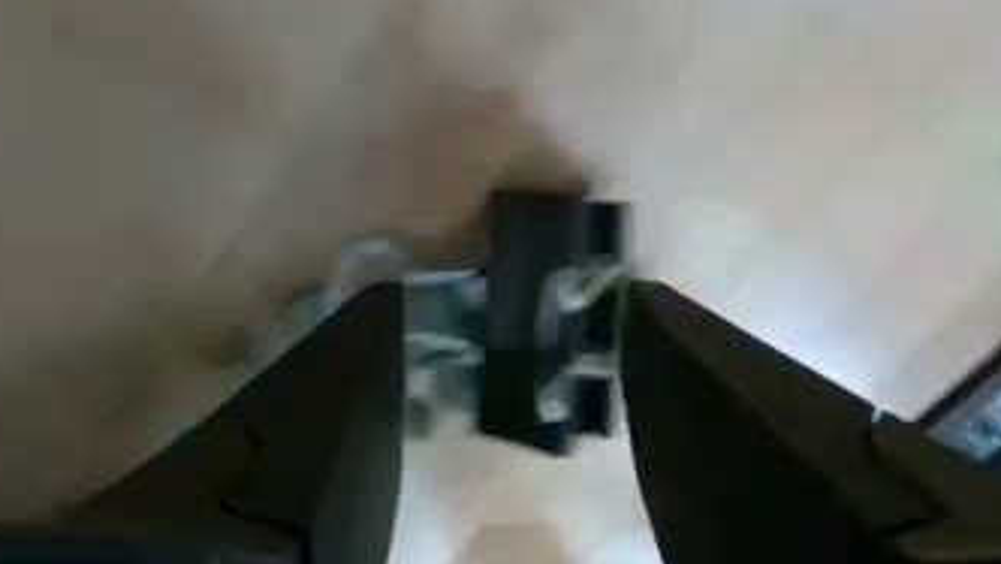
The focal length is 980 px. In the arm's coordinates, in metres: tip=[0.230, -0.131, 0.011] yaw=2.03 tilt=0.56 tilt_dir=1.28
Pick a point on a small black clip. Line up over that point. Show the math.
Small black clip: pixel (550, 318)
Where the gripper would land: (404, 200)
Gap right in the picture ≈ 0.012 m
Gap up in the picture ≈ -0.012 m
Picture right, in the arm's axes = (cos(yaw), sin(yaw)) = (cos(2.03), sin(2.03)) = (-0.443, 0.896)
Picture up, in the arm's axes = (-sin(yaw), cos(yaw)) = (-0.896, -0.443)
Move = gap right × picture right + gap up × picture up = 0.012 × (-0.443, 0.896) + (-0.012) × (-0.896, -0.443) = (0.005, 0.016) m
Goal = tip + move = (0.230, -0.131) + (0.005, 0.016) = (0.235, -0.115) m
Length of the move = √(0.005² + 0.016²) = 0.017 m
Lined up before the move (within 0.02 m)? 0.017 < 0.02, so yes
